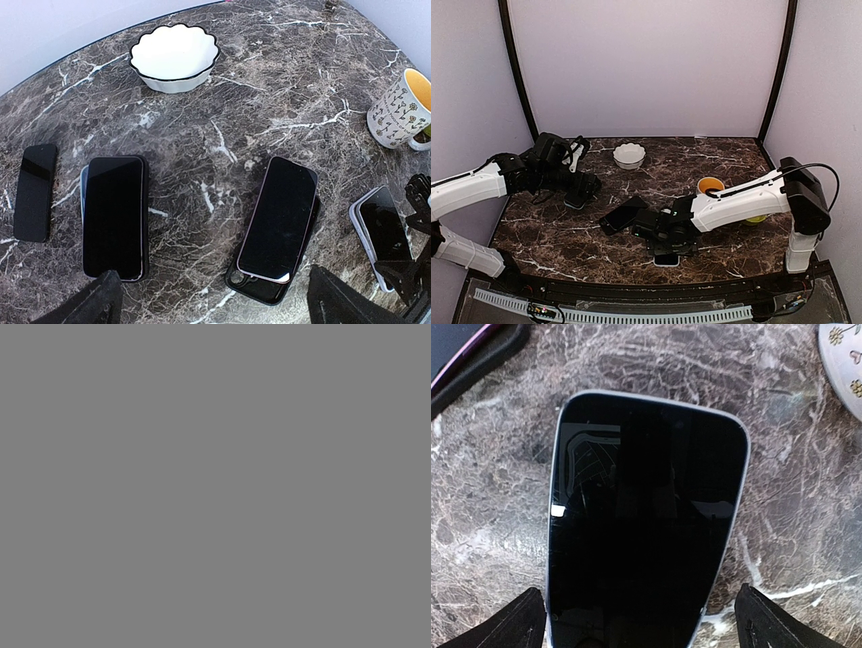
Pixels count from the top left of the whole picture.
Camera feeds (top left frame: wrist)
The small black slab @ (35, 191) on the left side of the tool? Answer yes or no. yes
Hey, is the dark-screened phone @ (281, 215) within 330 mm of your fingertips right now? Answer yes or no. yes
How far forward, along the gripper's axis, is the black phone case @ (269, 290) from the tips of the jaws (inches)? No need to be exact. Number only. 4
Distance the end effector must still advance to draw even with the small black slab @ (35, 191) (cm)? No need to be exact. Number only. 16
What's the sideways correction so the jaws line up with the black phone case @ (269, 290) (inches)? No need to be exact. right 3
